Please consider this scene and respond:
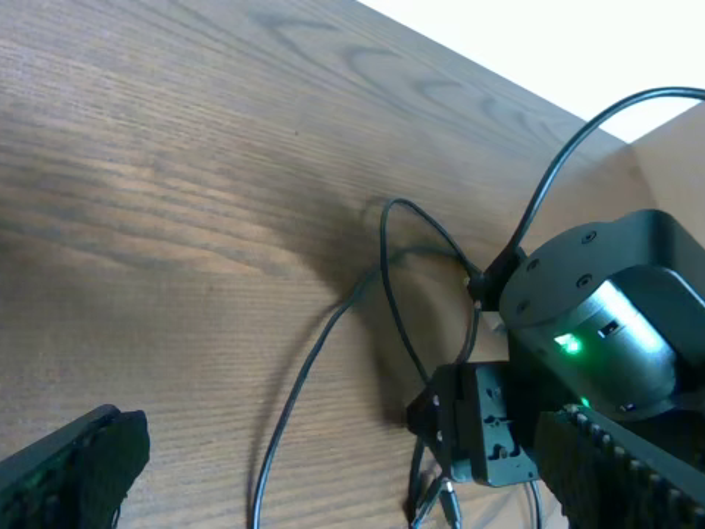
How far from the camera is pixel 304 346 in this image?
32.2 centimetres

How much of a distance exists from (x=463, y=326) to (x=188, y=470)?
268 millimetres

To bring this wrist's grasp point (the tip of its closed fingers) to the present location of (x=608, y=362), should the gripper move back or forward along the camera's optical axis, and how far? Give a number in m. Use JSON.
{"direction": "forward", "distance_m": 0.074}

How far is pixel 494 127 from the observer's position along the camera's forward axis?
2.108 feet

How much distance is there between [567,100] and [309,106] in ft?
1.983

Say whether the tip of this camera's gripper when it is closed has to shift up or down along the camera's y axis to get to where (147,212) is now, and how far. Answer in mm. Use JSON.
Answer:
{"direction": "up", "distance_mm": 66}

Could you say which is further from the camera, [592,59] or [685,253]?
[592,59]

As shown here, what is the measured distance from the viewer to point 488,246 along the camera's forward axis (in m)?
0.514

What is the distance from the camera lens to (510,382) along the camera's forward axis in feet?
0.899

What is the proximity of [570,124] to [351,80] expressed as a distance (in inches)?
20.89

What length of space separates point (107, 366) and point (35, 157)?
12.5 cm

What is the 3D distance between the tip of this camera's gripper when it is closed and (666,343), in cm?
13.3

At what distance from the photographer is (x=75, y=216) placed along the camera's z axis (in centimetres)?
26.3

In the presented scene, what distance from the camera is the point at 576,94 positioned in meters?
0.824

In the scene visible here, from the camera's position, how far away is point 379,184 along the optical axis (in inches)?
17.38

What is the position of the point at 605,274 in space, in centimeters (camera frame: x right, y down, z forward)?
(8.8, 0.3, 16.7)

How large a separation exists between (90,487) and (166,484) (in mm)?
183

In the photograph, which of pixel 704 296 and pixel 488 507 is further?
pixel 488 507

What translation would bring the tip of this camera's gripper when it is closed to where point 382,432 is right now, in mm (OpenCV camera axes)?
(23, 84, 239)

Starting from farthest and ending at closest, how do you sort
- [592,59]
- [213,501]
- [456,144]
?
[592,59] → [456,144] → [213,501]

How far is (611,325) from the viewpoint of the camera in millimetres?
165

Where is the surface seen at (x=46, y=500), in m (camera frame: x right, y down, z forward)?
(-0.045, 0.035, 0.069)

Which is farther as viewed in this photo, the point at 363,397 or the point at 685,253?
the point at 363,397

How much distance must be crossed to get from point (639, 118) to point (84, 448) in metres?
1.114

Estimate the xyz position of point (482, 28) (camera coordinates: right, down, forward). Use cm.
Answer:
(17.3, -31.4, 63.6)

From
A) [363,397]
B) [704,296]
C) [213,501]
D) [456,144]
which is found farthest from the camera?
[456,144]

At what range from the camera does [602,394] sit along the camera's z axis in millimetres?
177
